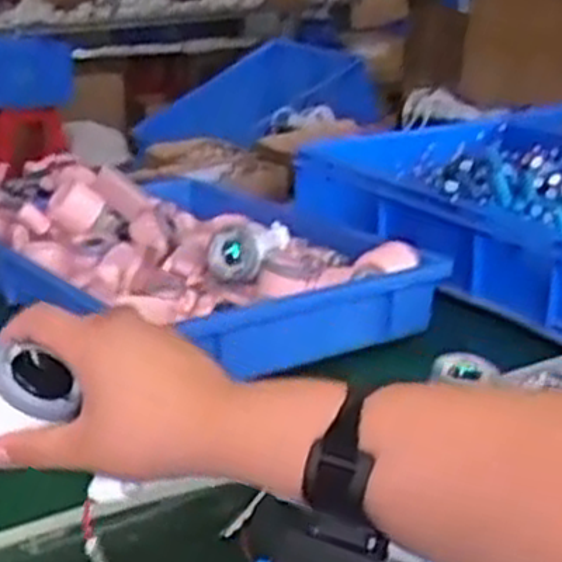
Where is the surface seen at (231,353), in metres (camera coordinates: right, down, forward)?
(-0.046, 0.066, 0.933)

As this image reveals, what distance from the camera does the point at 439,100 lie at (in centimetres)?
191.5

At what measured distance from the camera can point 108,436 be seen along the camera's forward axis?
1.801 ft

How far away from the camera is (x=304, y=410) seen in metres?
0.523

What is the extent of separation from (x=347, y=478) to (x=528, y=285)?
624 millimetres

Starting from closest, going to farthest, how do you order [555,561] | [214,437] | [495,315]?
[555,561], [214,437], [495,315]

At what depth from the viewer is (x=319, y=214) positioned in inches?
49.55

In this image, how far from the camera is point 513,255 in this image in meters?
1.086

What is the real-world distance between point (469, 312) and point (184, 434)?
2.128 feet

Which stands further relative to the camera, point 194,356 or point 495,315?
point 495,315

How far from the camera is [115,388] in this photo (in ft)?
1.810

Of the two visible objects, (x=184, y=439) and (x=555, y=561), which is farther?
(x=184, y=439)

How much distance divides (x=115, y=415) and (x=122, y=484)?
47 millimetres

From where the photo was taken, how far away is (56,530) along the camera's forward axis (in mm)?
703

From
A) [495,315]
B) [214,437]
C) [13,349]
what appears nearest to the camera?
[214,437]

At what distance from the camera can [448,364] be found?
908 mm

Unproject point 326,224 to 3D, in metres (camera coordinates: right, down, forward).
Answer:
(0.055, -0.067, 1.247)

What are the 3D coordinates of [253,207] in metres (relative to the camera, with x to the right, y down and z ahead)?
(-0.036, -0.094, 1.347)

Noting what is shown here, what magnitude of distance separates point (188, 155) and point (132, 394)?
1194 millimetres

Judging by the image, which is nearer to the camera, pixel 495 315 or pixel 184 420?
pixel 184 420

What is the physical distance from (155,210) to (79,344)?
708 mm

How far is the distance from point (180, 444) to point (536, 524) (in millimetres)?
197

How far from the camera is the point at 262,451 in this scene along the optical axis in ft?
1.727
